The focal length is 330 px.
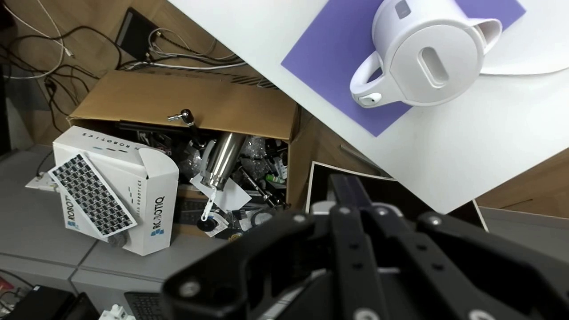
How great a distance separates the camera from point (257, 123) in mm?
1071

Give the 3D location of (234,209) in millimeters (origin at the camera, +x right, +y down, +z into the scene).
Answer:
(-200, 188, 1276)

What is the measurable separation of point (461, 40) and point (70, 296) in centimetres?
149.5

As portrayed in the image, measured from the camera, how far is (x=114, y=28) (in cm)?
139.1

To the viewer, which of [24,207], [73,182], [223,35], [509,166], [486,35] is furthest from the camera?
[24,207]

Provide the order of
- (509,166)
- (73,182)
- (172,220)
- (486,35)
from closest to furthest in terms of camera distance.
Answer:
(486,35)
(509,166)
(73,182)
(172,220)

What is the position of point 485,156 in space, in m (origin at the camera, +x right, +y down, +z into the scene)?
(0.426, -0.011, 0.696)

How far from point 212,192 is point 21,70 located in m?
1.233

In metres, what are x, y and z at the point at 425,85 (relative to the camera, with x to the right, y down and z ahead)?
(0.186, -0.102, 0.436)

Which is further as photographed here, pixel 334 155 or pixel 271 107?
pixel 334 155

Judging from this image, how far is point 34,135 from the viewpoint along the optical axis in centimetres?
183.3

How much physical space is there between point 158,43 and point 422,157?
119.5cm

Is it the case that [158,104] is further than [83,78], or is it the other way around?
[83,78]

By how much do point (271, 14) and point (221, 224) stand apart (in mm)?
912

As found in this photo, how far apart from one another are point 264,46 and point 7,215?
1.498 m

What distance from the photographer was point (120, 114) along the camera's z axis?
3.536ft

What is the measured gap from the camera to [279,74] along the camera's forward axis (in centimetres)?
64.6

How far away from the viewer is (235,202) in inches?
49.62

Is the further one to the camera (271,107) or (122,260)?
(122,260)

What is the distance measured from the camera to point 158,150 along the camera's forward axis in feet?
3.677

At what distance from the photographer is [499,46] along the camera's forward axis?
0.561 meters

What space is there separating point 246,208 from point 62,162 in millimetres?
637

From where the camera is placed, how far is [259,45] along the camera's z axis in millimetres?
618
